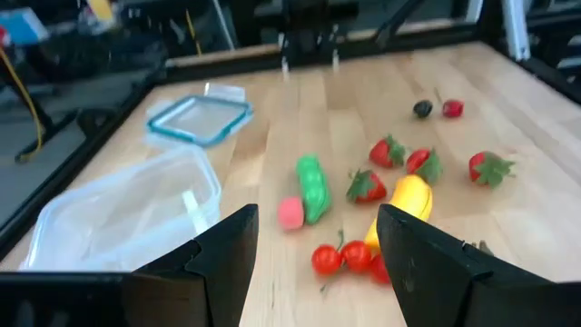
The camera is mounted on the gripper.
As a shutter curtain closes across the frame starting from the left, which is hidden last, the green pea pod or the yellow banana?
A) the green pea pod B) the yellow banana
B) the yellow banana
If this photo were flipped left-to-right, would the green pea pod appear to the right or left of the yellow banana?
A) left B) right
B) right
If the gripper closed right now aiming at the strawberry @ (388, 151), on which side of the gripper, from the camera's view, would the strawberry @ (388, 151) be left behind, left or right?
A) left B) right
B) right
